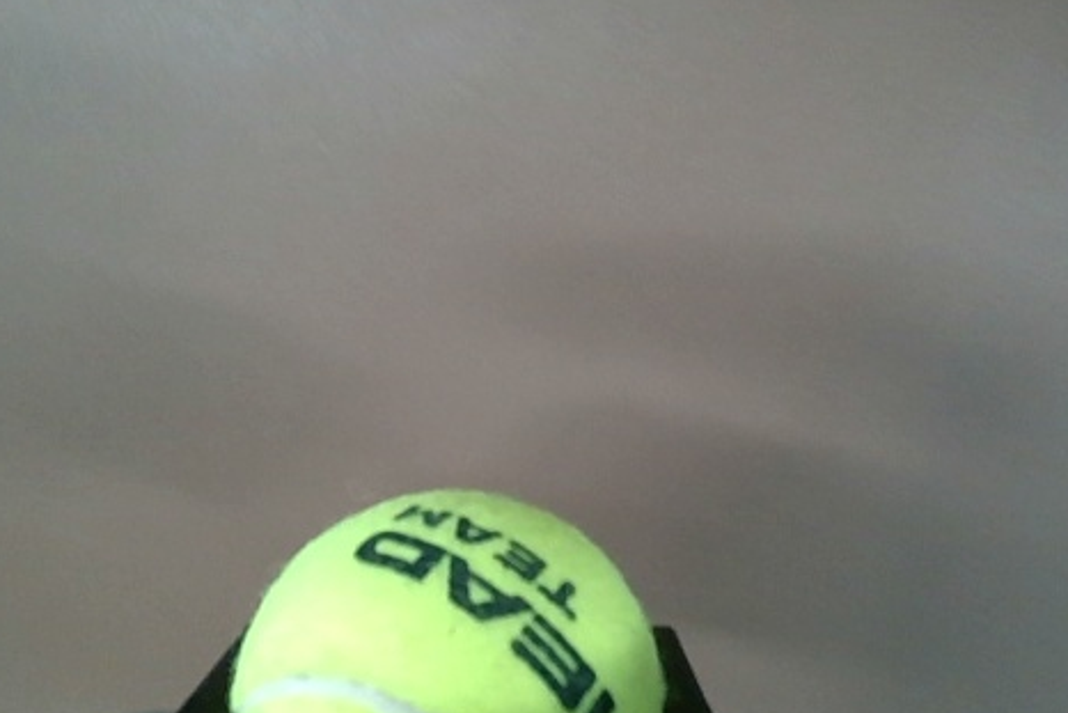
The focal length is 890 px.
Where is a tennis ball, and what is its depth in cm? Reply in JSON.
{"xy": [445, 688], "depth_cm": 10.8}
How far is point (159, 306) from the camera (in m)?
0.289
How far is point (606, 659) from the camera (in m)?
0.119
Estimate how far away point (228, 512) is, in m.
0.304
